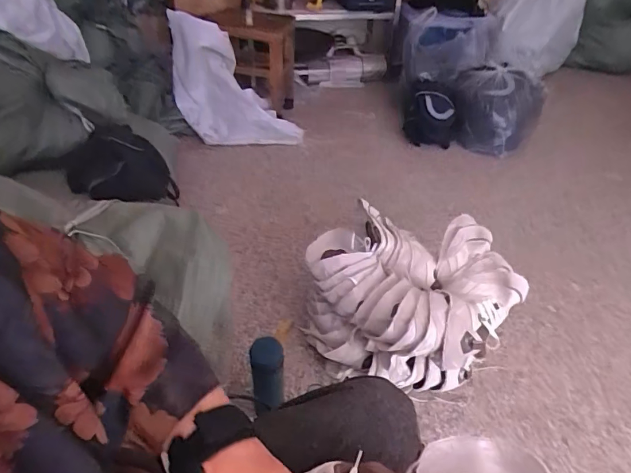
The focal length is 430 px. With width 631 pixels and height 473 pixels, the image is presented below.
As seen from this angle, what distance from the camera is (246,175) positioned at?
1558 millimetres

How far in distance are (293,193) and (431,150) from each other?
0.531 meters

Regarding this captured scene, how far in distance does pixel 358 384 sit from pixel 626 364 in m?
0.856

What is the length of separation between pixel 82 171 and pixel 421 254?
91.1 cm

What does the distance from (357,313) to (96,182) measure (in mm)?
794

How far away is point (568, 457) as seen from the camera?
2.833ft

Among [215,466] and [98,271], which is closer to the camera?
[215,466]

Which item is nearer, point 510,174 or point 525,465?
point 525,465

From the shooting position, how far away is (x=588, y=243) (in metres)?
1.252

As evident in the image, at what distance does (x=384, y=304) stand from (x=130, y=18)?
187.2cm

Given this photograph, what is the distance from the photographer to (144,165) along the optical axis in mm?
1214

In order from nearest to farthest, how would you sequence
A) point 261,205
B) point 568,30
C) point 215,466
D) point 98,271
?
1. point 215,466
2. point 98,271
3. point 261,205
4. point 568,30

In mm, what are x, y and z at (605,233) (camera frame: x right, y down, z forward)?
(874, -8, 1288)

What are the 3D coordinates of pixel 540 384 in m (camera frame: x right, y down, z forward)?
(0.513, 0.337, 0.974)

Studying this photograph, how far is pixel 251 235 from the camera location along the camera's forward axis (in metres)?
1.358

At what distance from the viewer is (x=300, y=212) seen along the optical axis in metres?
1.441

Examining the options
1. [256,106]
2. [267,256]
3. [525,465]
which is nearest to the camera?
[525,465]

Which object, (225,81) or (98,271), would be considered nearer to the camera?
(98,271)

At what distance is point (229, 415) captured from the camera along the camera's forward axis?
0.301 meters

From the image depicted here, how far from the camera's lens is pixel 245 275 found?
121.1 cm

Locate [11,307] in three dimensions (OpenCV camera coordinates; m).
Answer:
(-0.155, 0.036, 0.217)

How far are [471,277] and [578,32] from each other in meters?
1.650

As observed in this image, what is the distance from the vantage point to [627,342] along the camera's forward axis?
104.2cm
